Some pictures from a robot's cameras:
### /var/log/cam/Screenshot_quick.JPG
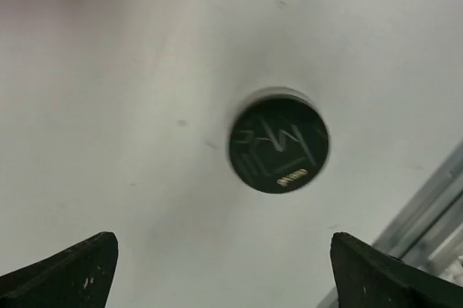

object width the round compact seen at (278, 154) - 6.1 cm
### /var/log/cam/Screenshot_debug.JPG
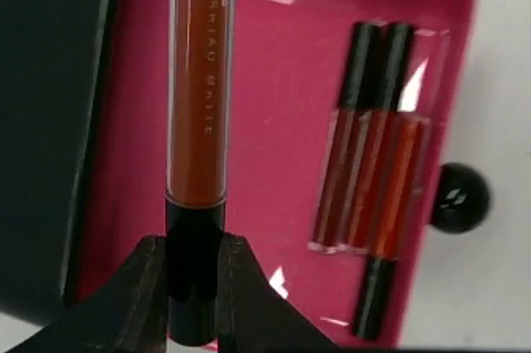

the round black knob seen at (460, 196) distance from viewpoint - 24.8 cm
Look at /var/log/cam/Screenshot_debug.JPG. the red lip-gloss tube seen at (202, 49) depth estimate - 11.9 cm
